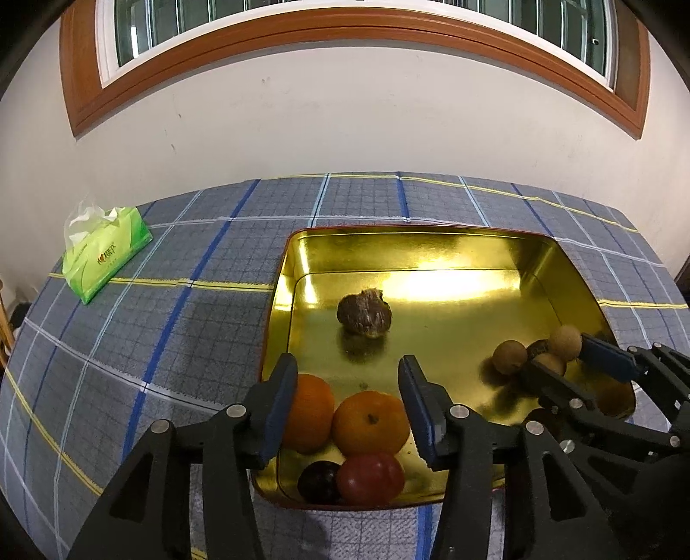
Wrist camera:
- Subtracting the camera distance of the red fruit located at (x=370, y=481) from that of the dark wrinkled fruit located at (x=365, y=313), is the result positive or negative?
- positive
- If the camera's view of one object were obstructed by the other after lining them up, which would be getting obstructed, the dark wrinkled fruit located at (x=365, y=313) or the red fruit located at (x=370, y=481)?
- the dark wrinkled fruit
